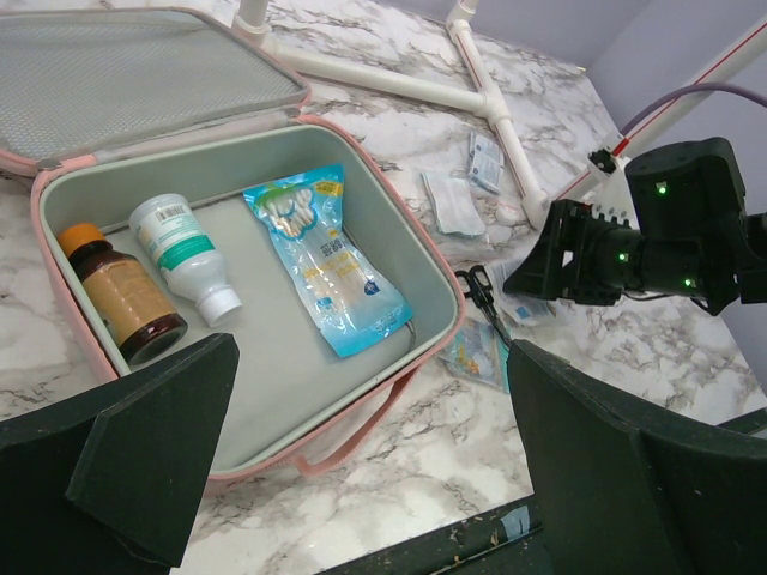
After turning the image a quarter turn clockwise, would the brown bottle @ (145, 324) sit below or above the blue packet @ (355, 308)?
Above
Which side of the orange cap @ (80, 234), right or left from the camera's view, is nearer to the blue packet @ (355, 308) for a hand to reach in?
Right
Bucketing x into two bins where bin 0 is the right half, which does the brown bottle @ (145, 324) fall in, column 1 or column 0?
Column 1
